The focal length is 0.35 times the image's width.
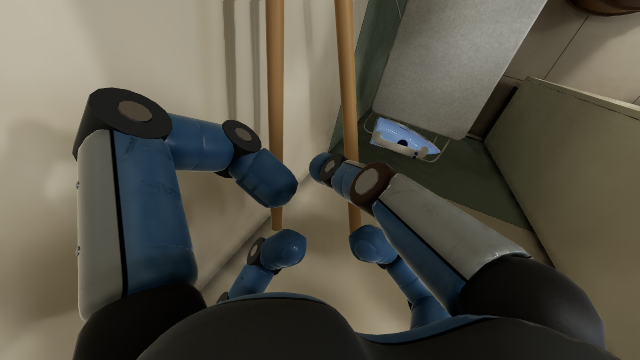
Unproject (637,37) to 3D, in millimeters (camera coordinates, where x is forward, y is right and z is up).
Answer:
(1212, 1598, 717)

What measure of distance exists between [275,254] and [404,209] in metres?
0.088

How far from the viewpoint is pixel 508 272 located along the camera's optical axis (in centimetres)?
4.8

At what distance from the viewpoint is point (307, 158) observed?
75.6cm

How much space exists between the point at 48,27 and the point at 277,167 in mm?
170

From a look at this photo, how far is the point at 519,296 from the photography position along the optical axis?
4.5 centimetres

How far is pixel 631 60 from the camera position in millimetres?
1254

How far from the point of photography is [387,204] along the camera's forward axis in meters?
0.084

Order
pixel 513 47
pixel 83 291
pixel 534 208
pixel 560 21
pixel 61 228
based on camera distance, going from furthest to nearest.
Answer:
pixel 560 21 > pixel 534 208 > pixel 513 47 > pixel 61 228 > pixel 83 291

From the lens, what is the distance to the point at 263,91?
1.258ft

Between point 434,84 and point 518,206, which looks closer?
point 434,84

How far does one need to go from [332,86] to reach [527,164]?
92.0cm

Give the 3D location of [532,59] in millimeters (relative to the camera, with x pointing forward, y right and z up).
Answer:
(1391, 1227, 696)

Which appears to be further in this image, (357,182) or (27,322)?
(27,322)

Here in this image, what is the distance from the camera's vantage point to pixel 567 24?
4.195ft

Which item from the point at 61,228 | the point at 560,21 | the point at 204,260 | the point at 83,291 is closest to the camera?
the point at 83,291

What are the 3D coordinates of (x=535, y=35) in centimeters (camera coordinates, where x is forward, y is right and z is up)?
(134.2, 120.1, 80.5)

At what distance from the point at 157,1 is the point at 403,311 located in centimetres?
59.4

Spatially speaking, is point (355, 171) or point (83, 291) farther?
point (355, 171)

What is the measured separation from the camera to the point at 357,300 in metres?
0.493

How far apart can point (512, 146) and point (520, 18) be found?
682 millimetres

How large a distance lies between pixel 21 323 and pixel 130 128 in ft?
0.834

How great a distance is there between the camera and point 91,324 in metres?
0.045
